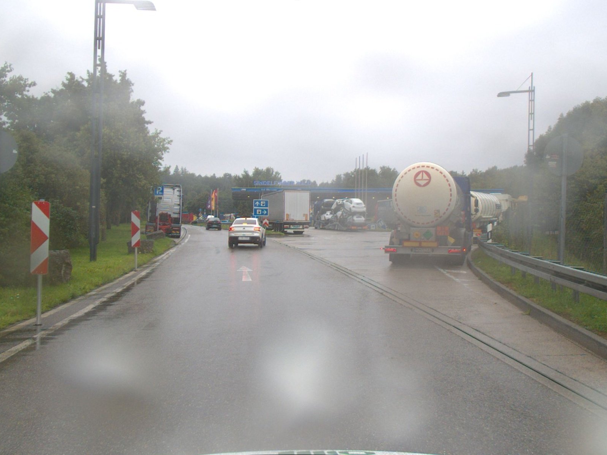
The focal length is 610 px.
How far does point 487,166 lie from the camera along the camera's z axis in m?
19.1

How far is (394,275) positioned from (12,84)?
410 inches

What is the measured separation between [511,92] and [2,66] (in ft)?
92.9

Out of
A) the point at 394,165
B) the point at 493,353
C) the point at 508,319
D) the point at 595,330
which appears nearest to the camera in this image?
the point at 493,353

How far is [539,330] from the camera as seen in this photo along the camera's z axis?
859 cm

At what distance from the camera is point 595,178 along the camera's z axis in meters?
45.4

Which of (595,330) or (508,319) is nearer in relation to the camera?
(595,330)

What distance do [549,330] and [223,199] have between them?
52.2 meters

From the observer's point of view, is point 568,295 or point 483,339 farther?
point 568,295

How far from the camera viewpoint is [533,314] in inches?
396

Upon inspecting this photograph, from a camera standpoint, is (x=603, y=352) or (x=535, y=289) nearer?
(x=603, y=352)

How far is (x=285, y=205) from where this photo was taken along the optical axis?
57.0m

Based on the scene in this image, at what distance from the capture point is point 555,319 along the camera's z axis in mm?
8990

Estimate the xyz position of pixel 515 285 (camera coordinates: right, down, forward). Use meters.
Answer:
(4.42, 1.15, 12.83)

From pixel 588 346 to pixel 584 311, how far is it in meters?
1.61

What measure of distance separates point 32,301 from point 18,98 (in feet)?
16.9

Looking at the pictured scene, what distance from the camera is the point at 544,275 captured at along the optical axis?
12.3 metres

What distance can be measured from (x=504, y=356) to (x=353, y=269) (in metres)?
12.8

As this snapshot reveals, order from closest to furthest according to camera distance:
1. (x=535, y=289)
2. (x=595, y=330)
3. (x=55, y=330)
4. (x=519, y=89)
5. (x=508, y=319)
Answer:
(x=595, y=330) < (x=55, y=330) < (x=508, y=319) < (x=535, y=289) < (x=519, y=89)

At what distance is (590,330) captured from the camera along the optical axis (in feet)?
25.5

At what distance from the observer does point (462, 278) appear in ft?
52.4

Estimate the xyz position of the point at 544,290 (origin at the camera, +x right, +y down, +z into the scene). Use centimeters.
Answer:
(443, 110, 1132)

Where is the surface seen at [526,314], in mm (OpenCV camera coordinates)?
(3501, 1311, 9701)
